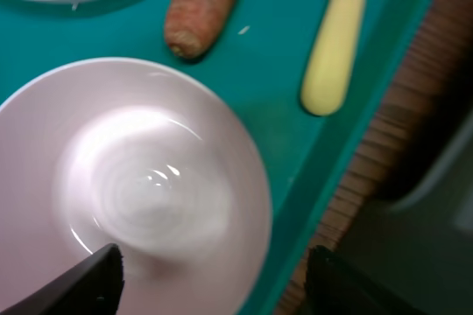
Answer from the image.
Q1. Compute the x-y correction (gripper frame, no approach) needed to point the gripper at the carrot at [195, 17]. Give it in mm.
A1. left by 8 mm / up by 75 mm

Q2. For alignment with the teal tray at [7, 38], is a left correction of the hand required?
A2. yep

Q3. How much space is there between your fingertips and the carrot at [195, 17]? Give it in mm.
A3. 103 mm

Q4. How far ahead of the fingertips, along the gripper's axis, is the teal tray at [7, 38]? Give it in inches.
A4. 3.8 in

